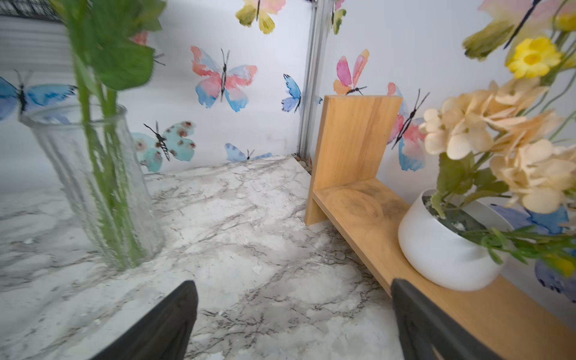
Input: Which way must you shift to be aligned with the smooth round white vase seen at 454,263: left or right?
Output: right
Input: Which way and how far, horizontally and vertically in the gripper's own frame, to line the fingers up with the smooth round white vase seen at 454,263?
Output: 16.6 cm right, then 7.5 cm down
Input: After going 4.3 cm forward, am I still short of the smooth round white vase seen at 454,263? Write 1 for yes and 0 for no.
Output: 1
